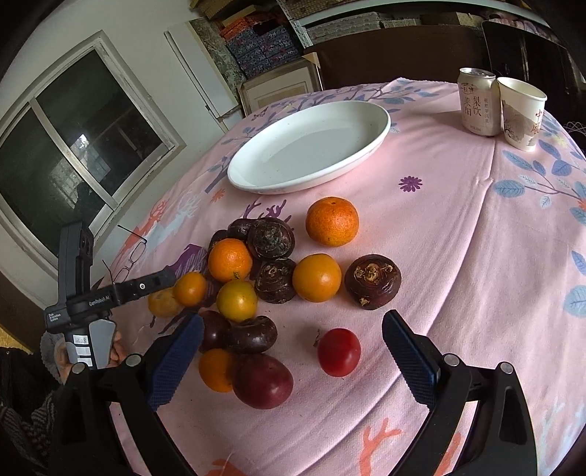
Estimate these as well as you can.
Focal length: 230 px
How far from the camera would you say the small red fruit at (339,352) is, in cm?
12.0 centimeters

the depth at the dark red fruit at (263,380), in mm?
119 millimeters

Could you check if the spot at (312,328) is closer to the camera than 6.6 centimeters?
no

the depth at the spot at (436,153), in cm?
22.1 centimeters

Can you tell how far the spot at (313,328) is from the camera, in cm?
16.4 centimeters

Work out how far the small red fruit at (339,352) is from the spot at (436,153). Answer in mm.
247 millimeters

